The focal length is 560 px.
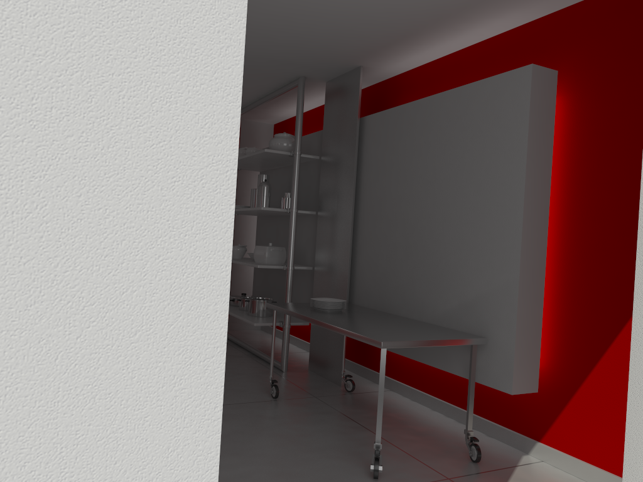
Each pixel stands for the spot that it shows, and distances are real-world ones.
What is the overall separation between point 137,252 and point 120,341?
119mm

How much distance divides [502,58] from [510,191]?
1.06m

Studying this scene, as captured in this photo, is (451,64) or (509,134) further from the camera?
(451,64)

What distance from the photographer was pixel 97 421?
0.73 meters

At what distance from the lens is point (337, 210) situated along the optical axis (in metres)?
4.71

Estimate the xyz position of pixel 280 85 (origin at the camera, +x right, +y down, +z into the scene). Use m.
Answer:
(-0.39, -1.46, 5.23)

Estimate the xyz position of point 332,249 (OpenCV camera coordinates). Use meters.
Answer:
(0.09, 0.07, 4.74)

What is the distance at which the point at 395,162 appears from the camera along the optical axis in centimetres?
410

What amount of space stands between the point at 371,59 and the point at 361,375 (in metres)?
2.65

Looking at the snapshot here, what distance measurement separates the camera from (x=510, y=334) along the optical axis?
3050mm

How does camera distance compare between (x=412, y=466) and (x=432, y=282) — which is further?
(x=432, y=282)

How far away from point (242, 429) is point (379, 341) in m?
1.14

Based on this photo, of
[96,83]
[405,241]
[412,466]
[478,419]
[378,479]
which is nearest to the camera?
[96,83]

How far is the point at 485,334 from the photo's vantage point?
322cm

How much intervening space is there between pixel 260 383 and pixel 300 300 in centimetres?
113

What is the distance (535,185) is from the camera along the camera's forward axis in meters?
3.06

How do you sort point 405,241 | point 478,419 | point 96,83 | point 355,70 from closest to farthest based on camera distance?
point 96,83 → point 478,419 → point 405,241 → point 355,70

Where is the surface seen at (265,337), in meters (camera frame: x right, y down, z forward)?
(-0.65, 1.13, 6.47)

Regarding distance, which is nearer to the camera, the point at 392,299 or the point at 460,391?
the point at 460,391

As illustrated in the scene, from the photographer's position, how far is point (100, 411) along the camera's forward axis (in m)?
0.73

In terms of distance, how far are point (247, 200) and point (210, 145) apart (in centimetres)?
618

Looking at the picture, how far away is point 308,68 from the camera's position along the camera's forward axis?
464cm

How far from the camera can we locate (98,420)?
726mm
